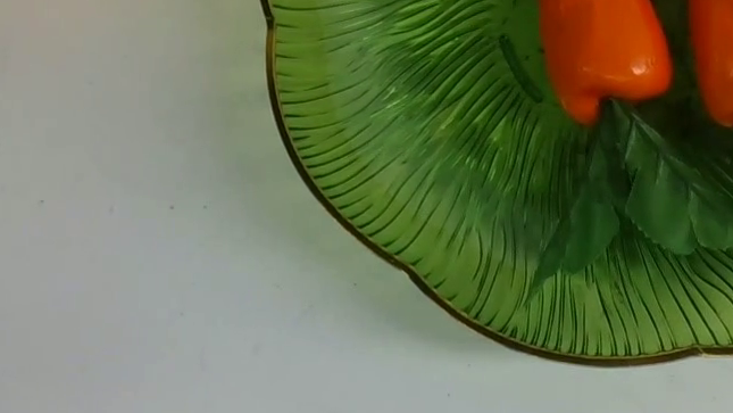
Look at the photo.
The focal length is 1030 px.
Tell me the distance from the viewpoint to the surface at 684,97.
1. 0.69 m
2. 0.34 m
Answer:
2. 0.34 m
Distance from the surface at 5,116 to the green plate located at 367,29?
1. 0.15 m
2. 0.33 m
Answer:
1. 0.15 m
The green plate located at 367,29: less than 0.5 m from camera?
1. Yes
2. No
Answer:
1. Yes
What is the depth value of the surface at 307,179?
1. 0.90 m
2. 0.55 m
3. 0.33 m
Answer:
3. 0.33 m
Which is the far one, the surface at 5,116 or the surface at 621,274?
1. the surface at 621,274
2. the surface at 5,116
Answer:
2. the surface at 5,116
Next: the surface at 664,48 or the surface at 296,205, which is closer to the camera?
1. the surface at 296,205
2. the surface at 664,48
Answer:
2. the surface at 664,48
